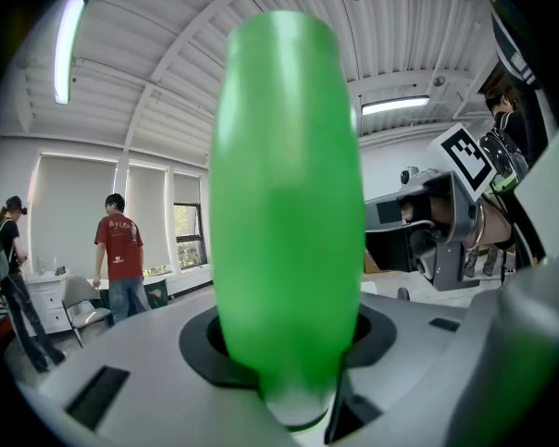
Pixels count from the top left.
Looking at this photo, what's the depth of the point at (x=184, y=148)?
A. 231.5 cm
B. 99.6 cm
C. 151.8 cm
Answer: A. 231.5 cm
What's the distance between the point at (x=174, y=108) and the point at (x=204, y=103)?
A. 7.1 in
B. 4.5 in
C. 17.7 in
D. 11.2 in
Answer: C. 17.7 in
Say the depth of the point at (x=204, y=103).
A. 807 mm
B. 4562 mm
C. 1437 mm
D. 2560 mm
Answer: C. 1437 mm
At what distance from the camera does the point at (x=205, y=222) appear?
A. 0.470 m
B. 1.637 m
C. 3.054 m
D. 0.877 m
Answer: C. 3.054 m
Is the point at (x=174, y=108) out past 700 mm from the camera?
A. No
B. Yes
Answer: B. Yes
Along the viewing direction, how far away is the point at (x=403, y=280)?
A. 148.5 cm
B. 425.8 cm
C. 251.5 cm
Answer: A. 148.5 cm
